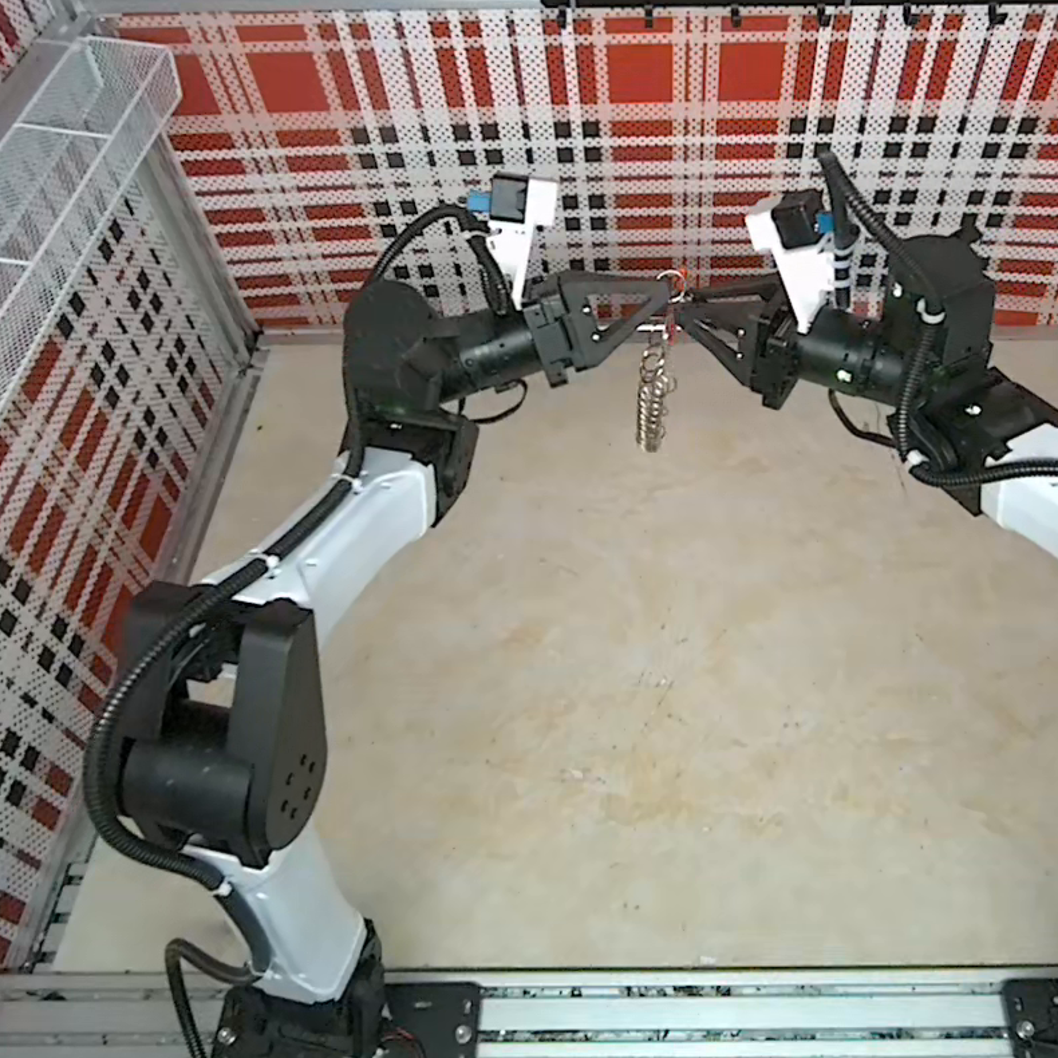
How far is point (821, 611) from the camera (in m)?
1.00
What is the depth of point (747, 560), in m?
1.03
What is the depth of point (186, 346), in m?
1.18
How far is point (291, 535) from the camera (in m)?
0.55
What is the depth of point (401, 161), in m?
1.10
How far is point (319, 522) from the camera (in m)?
0.57
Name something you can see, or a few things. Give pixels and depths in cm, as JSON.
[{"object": "white wire mesh basket", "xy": [115, 94], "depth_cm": 93.7}]
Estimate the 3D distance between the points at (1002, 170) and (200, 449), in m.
1.01
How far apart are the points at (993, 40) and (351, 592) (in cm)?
82.0
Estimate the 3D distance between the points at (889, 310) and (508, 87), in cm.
57.6
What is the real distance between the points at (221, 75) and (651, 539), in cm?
65.6
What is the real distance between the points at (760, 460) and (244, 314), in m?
0.69
